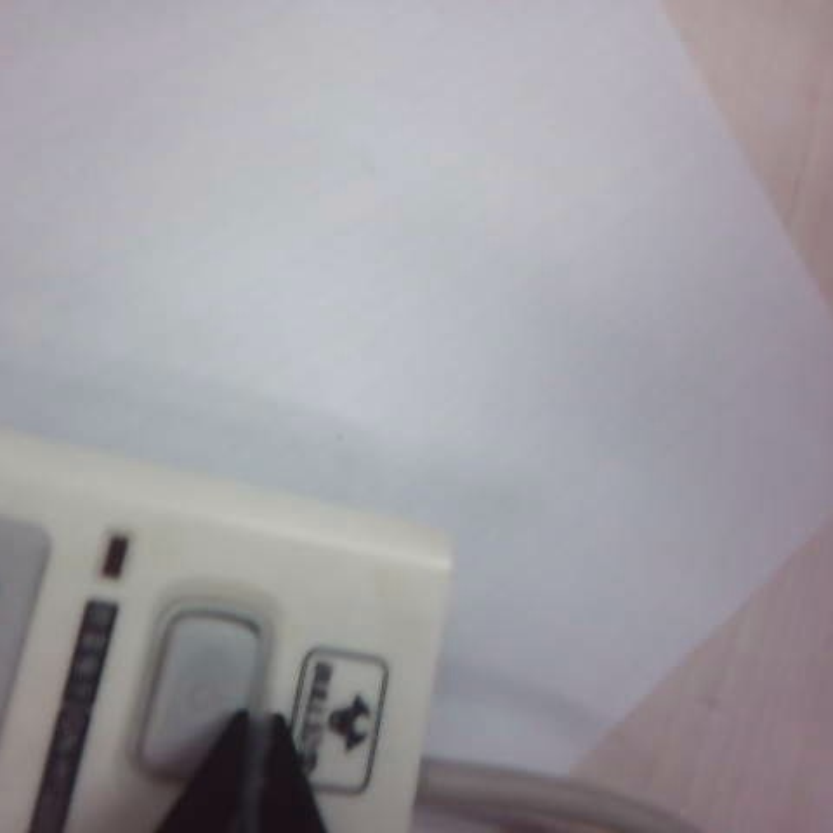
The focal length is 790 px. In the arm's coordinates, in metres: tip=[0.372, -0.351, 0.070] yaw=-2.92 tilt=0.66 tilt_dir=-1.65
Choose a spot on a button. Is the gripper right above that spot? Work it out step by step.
Button: at (202, 679)
Where the gripper would land: (257, 734)
Gap right in the image ≈ -0.007 m
Gap up in the image ≈ 0.007 m
Image right, in the arm's axes = (cos(yaw), sin(yaw)) = (cos(-2.92), sin(-2.92)) = (-0.976, -0.220)
Image up, in the arm's axes = (-sin(yaw), cos(yaw)) = (0.220, -0.976)
Move = gap right × image right + gap up × image up = -0.007 × (-0.976, -0.220) + 0.007 × (0.220, -0.976) = (0.008, -0.005) m
Goal = tip + move = (0.372, -0.351) + (0.008, -0.005) = (0.380, -0.356) m
Distance to move = √(0.008² + (-0.005)²) = 0.009 m
Lined up (within 0.02 m)? 0.009 < 0.02, so yes
